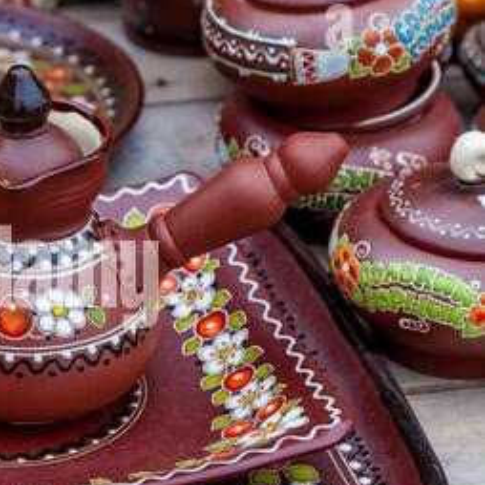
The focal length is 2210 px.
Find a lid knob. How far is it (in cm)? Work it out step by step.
Pixel: (21, 102)
Endpoints: (18, 65), (23, 132)
Size in pixels = √((23 - 18)² + (132 - 65)²) = 67 px
Actual size ≈ 2.5 cm
Depth = focal length × actual size / size in pixels = 2210 × 2.5 / 67 = 82.5 cm
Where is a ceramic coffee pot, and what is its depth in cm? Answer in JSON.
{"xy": [60, 258], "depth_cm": 84.6}
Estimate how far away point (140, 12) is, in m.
1.26
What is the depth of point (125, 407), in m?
0.89
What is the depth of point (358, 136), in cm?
102.5
